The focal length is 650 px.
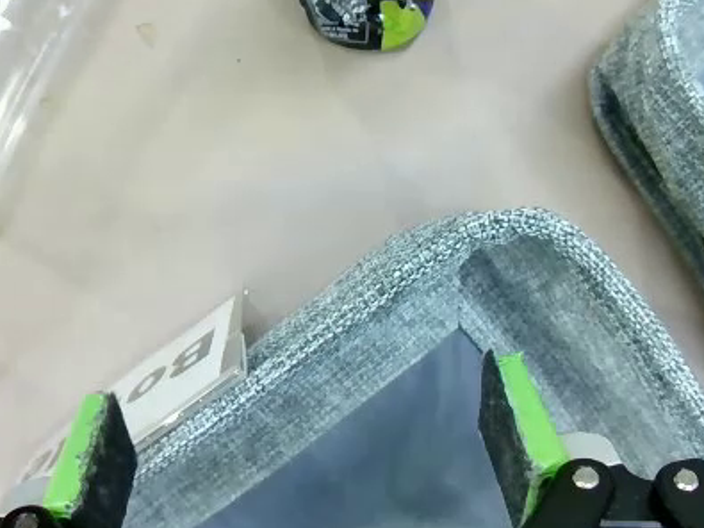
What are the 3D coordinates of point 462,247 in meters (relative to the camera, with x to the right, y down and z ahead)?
(0.030, -0.004, 0.175)

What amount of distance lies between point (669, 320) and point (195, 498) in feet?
0.666

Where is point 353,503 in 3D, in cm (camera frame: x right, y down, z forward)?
(0.2, 9.4, 24.4)

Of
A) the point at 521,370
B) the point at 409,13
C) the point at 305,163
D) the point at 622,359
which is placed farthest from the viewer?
the point at 305,163

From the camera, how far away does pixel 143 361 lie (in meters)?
0.250

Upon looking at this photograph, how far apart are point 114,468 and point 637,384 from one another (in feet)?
0.485

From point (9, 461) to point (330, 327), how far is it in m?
0.180

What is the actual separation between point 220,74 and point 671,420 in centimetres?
21.0

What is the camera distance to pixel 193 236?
9.88 inches

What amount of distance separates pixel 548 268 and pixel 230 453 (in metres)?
0.138

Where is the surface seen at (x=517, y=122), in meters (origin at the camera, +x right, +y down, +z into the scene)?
(0.067, -0.055, 0.247)

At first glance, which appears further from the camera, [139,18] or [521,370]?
[139,18]

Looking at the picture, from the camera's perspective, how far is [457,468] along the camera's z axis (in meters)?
0.243

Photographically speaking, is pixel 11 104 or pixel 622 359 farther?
pixel 11 104

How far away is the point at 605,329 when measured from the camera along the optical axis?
0.588 feet

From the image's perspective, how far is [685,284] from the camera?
24.4cm

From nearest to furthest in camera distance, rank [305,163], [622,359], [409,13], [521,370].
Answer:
[521,370]
[622,359]
[409,13]
[305,163]

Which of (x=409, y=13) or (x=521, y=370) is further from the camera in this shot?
(x=409, y=13)

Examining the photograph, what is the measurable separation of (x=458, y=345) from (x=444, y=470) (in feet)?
0.162

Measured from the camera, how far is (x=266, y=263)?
25.0cm

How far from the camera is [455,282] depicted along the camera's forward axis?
23.8 cm

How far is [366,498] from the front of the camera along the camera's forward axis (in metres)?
0.244

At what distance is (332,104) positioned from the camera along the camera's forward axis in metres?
0.250
